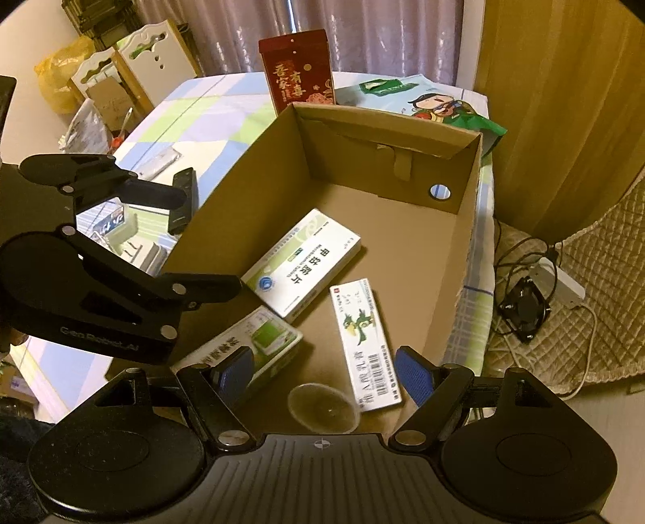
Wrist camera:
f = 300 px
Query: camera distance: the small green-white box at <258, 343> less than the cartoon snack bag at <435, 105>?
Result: Yes.
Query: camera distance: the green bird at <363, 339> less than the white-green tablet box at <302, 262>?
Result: Yes.
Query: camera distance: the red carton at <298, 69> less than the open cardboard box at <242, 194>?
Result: No.
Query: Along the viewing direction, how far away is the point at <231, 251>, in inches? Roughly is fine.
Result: 12 in.
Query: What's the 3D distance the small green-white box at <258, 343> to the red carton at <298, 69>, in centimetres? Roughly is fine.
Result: 40 cm.
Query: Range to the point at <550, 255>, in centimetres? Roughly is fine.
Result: 57 cm.
